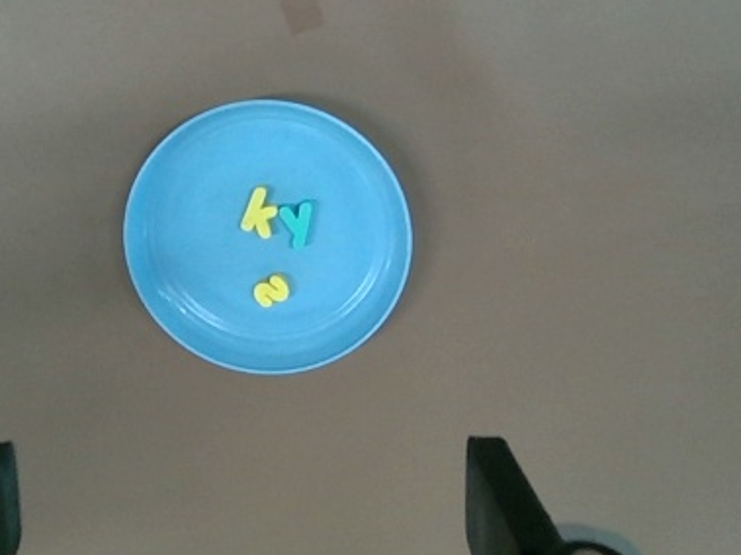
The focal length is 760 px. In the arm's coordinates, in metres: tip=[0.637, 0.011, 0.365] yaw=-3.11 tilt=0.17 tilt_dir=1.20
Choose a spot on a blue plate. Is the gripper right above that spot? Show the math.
Blue plate: pixel (180, 276)
Where the gripper would land: (312, 130)
Gap right in the picture ≈ -0.096 m
Gap up in the picture ≈ -0.105 m
Picture right, in the arm's axes = (cos(yaw), sin(yaw)) = (cos(-3.11), sin(-3.11)) = (-1.000, -0.032)
Picture up, in the arm's axes = (-sin(yaw), cos(yaw)) = (0.032, -1.000)
Move = gap right * picture right + gap up * picture up = -0.096 * (-1.000, -0.032) + (-0.105) * (0.032, -1.000) = (0.093, 0.108) m
New position = tip + move = (0.637, 0.011) + (0.093, 0.108) = (0.730, 0.119) m
Distance to move = sqrt(0.093^2 + 0.108^2) = 0.143 m
Lined up (within 0.02 m)? 0.143 >= 0.02, so no
